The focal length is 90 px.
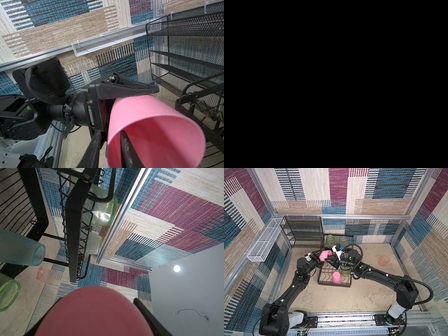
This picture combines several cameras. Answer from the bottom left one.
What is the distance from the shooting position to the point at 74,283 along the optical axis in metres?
0.77

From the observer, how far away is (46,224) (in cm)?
36.4

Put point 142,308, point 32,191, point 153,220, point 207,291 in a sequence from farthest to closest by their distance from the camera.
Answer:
point 207,291
point 153,220
point 32,191
point 142,308

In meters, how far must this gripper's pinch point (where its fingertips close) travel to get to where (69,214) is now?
0.09

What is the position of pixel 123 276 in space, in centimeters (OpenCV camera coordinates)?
(10.1, 22.3, 94.9)

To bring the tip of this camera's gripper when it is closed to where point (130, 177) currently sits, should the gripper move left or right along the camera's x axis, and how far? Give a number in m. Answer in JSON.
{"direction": "right", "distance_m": 0.084}

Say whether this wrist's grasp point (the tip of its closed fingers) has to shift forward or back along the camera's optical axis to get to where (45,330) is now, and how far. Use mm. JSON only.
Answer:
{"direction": "back", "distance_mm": 45}

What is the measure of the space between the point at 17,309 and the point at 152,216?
0.79 metres

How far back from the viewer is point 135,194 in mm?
347

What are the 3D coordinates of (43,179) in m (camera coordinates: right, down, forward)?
(-0.305, -0.299, 0.368)

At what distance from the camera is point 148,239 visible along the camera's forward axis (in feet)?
2.11

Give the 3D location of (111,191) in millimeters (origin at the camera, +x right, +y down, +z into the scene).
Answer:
(-1, -73, 120)

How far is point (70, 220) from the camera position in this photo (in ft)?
0.32

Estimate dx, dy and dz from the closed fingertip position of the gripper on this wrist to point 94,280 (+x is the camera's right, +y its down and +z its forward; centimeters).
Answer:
(-15.0, 19.5, 74.2)

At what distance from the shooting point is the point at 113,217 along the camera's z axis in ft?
0.64

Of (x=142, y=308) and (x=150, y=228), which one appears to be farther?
(x=150, y=228)

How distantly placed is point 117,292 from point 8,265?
0.37 m

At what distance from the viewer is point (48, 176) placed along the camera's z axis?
35.8cm

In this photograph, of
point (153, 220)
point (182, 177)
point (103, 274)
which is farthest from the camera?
point (103, 274)

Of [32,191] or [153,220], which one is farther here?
[153,220]

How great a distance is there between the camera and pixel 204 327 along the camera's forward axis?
1.46 meters

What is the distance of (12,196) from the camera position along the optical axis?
0.22m

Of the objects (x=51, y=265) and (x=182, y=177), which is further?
(x=51, y=265)

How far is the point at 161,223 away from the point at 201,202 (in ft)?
0.48

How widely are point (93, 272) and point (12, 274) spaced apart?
2.109 feet

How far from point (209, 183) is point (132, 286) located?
0.79 metres
